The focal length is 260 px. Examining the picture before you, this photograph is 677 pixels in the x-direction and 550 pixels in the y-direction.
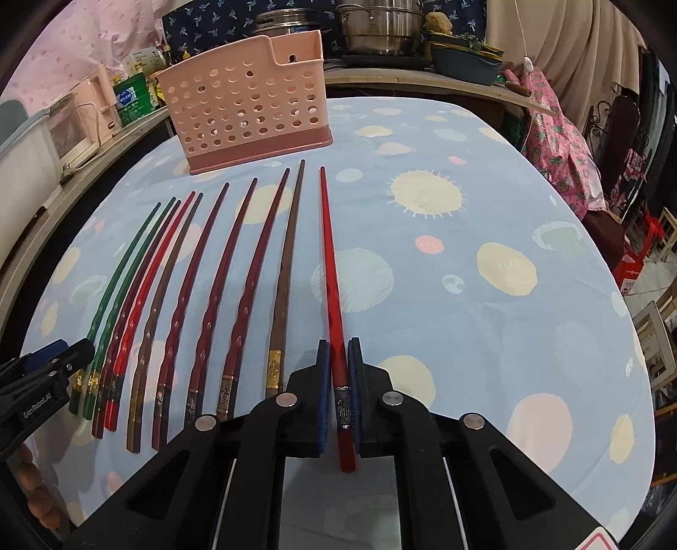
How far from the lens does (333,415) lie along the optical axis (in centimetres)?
11.0

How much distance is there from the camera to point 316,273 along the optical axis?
16.0 cm

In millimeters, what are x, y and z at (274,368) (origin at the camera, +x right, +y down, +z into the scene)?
(-33, 42, 124)

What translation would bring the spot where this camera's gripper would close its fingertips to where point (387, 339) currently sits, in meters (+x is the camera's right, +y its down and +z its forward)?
(0.023, -0.008, 0.002)

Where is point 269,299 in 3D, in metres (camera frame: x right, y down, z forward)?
(-0.042, 0.009, 0.152)

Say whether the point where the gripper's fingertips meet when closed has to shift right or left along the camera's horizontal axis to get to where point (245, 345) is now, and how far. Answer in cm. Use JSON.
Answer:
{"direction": "left", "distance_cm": 5.3}

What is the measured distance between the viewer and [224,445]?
6.1 cm

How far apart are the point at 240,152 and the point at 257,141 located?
2.6 centimetres

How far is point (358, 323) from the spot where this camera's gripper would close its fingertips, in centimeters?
2.0

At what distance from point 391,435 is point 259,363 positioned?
3.32 inches

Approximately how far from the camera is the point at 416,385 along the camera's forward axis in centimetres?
11.5

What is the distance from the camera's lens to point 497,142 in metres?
0.277

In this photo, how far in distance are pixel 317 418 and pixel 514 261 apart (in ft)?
0.529

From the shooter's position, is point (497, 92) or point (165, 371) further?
point (497, 92)

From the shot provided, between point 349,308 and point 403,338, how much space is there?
0.034 m

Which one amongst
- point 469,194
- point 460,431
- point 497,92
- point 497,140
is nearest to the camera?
point 460,431

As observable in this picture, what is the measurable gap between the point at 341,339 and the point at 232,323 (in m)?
0.065

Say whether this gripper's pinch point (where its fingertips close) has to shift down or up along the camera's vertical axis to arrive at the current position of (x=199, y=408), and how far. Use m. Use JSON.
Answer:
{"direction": "down", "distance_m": 0.029}

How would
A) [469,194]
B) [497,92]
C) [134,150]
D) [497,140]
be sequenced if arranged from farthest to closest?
[497,92] → [134,150] → [497,140] → [469,194]

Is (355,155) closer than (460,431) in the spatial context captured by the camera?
No

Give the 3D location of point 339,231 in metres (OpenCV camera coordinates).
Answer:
(0.000, -0.037, 0.181)

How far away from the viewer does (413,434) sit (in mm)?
61

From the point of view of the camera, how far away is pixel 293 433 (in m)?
0.067

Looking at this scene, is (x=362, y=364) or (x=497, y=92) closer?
(x=362, y=364)

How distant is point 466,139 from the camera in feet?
0.910

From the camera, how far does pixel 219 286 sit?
0.159 meters

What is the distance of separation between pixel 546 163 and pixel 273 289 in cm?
91.2
